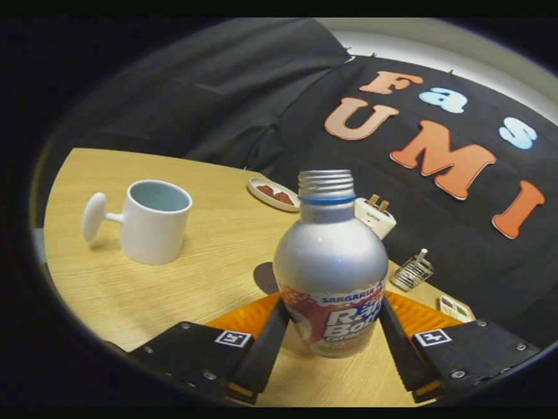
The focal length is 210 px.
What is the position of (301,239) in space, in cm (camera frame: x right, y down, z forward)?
(1.0, 1.6, 9.8)

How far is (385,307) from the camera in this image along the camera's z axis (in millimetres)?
101

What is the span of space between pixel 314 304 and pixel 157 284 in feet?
0.581

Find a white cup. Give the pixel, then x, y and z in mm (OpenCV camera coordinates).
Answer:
(156, 221), at (-122, 11, 178)

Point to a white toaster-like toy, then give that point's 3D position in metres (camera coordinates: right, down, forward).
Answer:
[375,216], at (0.232, 0.019, 0.464)

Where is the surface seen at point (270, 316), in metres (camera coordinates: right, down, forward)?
(-0.009, 0.069, 0.105)

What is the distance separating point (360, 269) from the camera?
0.086m

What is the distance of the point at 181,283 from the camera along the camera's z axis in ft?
0.668

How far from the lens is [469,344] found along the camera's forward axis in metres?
0.037

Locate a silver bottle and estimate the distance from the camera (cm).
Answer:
(329,263), 8.7 cm

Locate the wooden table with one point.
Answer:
[214,263]

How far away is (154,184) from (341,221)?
0.765 feet

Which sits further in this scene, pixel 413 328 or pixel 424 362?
pixel 413 328

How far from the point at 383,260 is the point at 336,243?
3.0 cm

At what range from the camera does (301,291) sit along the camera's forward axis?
9.4cm

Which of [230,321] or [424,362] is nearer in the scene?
[424,362]

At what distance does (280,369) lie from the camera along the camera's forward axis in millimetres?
137

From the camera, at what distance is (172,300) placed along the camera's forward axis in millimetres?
173

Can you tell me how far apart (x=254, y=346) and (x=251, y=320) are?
2.8cm

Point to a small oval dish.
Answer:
[273, 193]

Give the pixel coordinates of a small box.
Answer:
[456,309]

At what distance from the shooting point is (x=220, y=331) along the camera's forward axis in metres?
0.080
